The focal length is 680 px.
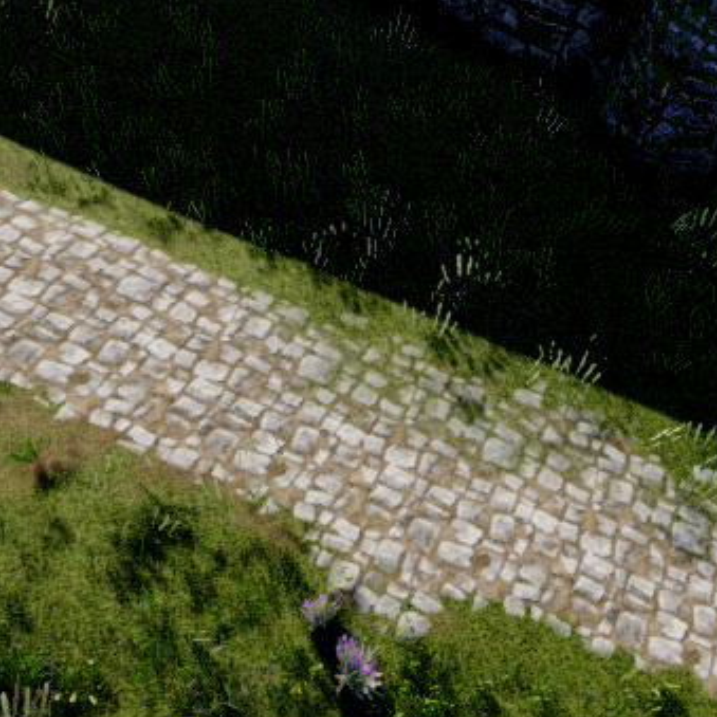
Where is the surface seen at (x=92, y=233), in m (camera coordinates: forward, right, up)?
(11.10, -3.76, 1.65)

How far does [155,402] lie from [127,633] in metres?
3.02

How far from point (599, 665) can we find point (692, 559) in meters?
2.09

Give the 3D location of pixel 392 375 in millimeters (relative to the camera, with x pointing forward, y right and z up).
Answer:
(9665, 513, -310)

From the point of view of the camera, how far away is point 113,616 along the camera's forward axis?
6853 millimetres

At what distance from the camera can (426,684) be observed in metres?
6.85

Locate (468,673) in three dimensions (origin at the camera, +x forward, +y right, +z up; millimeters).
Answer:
(6934, 1193, -3502)

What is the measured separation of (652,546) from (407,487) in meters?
3.31

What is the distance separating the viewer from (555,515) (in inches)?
327

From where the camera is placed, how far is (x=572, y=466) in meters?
8.85

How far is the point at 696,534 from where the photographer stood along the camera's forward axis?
8.24 meters

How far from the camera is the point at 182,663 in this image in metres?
6.96

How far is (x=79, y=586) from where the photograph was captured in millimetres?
7414

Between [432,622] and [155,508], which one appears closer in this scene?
[432,622]

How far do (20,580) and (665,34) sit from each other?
13091mm

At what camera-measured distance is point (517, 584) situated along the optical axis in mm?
7646

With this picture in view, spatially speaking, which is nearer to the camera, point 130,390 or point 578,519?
point 578,519

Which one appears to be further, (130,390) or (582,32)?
(582,32)

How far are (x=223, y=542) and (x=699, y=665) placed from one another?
578cm

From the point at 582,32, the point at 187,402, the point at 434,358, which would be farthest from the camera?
the point at 582,32

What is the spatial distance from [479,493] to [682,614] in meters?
2.96

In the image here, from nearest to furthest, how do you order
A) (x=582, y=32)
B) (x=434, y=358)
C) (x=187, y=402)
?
(x=187, y=402), (x=434, y=358), (x=582, y=32)

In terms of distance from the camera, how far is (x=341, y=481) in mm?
8522
